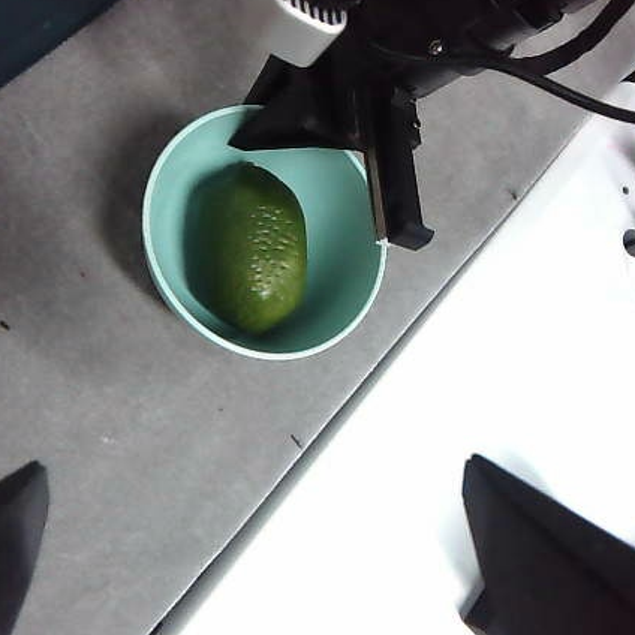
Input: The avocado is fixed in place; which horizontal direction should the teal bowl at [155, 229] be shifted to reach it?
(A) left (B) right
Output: (B)
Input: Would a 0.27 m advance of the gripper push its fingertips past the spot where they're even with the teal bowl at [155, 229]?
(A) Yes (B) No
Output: (A)
